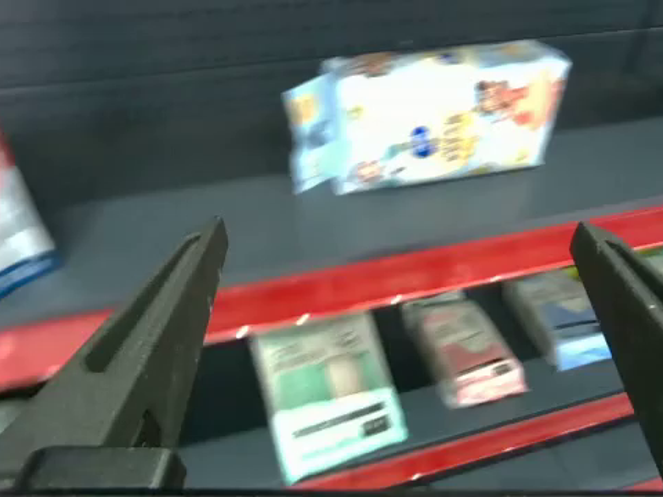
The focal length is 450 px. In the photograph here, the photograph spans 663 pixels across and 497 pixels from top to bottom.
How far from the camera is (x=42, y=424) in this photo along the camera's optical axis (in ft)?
0.239

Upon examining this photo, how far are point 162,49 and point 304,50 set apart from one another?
6.36 inches

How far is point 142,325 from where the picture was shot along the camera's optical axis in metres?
0.094

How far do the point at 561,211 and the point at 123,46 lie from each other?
490mm

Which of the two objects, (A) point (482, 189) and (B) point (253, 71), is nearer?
(A) point (482, 189)

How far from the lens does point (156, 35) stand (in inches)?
20.44

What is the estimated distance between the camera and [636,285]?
0.097m

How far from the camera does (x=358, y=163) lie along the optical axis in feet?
1.336

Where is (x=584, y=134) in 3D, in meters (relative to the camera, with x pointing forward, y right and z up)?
(0.489, 0.285, 0.128)

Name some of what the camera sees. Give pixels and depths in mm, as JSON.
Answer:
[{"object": "white pack", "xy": [431, 111], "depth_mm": 385}]

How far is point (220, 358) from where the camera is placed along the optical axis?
83.9cm

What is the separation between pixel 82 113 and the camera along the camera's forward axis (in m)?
0.553

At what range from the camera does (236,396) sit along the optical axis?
788mm

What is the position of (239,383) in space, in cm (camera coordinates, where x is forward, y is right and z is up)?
(80.5, -16.0, -23.7)

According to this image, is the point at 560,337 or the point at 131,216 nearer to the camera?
the point at 131,216

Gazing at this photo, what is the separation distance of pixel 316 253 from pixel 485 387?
1.499 feet

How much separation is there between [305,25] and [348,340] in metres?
0.434

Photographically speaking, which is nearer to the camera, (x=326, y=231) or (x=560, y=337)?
(x=326, y=231)
